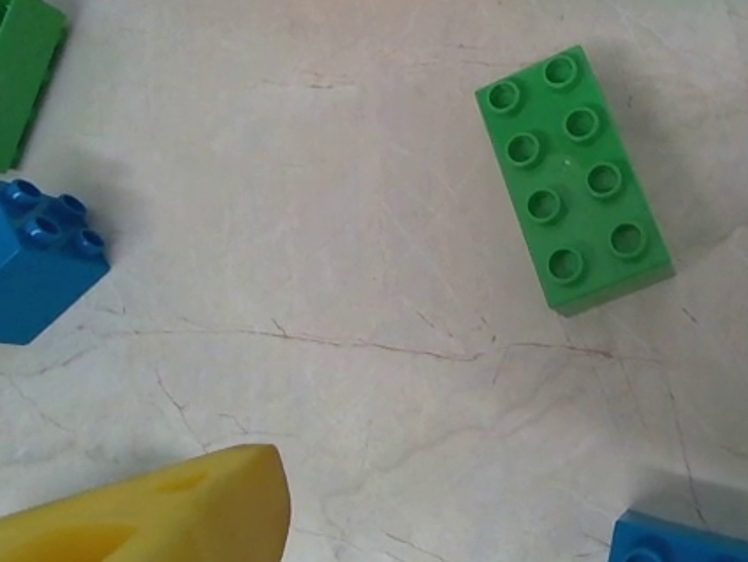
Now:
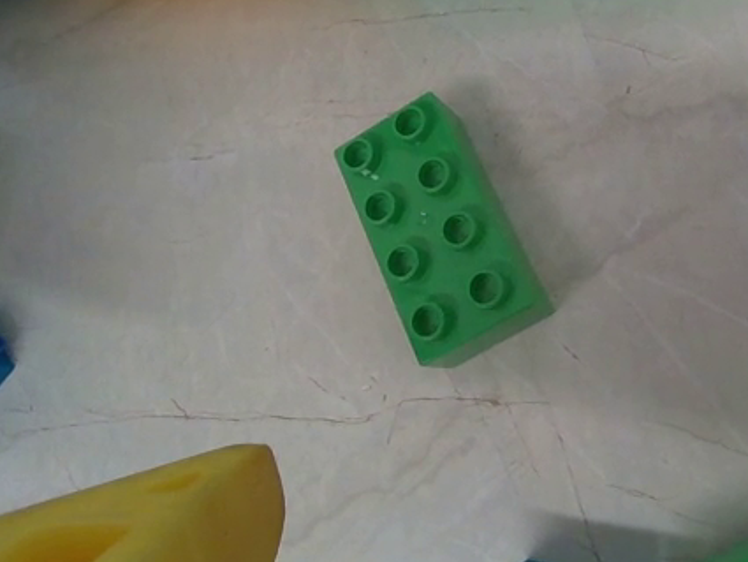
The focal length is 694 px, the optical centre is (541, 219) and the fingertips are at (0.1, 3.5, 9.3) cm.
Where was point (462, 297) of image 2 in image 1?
[601, 245]
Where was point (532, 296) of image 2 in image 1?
[662, 255]
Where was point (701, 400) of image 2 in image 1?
out of view
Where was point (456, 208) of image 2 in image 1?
[602, 159]
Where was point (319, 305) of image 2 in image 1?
[432, 242]
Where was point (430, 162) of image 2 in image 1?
[579, 112]
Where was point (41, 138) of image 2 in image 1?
[155, 50]
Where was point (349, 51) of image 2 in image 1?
[483, 0]
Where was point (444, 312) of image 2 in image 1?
[582, 258]
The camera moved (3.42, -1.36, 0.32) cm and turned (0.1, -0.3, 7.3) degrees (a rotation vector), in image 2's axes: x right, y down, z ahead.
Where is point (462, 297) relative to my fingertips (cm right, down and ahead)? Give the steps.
Match in image 1: (601, 245)
Lens distortion: small
With the camera's turn undone = (601, 245) rotated by (-0.1, 0.3, -7.3) degrees = (608, 238)
Shift in x = 608 − 462 = 146 px
Pixels from centre = 608 − 541 = 67 px
Depth = (focal length × move right − pixels from centre × move ahead) ÷ shift = (694 × 3.42 − 67 × 0.32) ÷ 146 = (2373.48 − 21.44) ÷ 146 = 2352.04 ÷ 146 = 16.1 cm
Right of the camera = (x − centre x) × depth ÷ focal length = (462 − 541) × 16.1 ÷ 694 = -1.8 cm
Down from the camera = (y − centre y) × depth ÷ focal length = (297 − 219) × 16.1 ÷ 694 = 1.8 cm
From the fingertips = (right, down, depth) − fingertips = (-1.8, 1.8, 16.1) − (0.1, 3.5, 9.3) = (-1.9, -1.7, 6.8) cm
Between the fingers? no
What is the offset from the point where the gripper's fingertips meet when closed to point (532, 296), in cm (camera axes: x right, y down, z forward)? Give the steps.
Match in image 1: (662, 255)
Lens distortion: small
With the camera's turn undone = (662, 255) rotated by (-0.1, 0.3, -7.3) degrees = (669, 240)
Shift in x = 669 − 532 = 137 px
Pixels from centre = 669 − 541 = 128 px
Depth = (focal length × move right − pixels from centre × move ahead) ÷ shift = (694 × 3.42 − 128 × 0.32) ÷ 137 = (2373.48 − 40.96) ÷ 137 = 2332.52 ÷ 137 = 17.0 cm
Right of the camera = (x − centre x) × depth ÷ focal length = (532 − 541) × 17.0 ÷ 694 = -0.2 cm
Down from the camera = (y − centre y) × depth ÷ focal length = (296 − 219) × 17.0 ÷ 694 = 1.9 cm
From the fingertips = (right, down, depth) − fingertips = (-0.2, 1.9, 17.0) − (0.1, 3.5, 9.3) = (-0.3, -1.6, 7.7) cm
Between the fingers? no
